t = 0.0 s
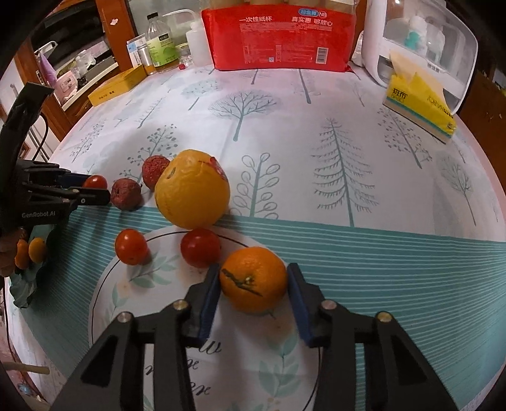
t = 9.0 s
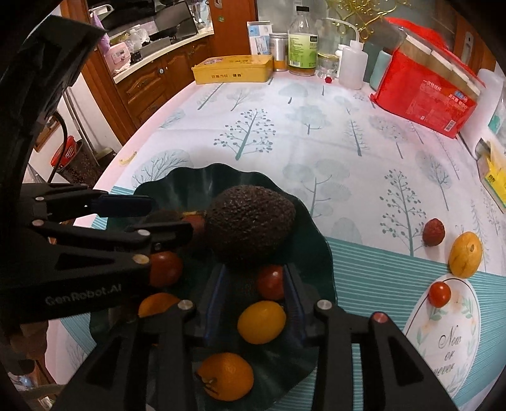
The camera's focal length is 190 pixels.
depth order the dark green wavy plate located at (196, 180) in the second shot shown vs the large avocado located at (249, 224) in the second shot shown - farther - The dark green wavy plate
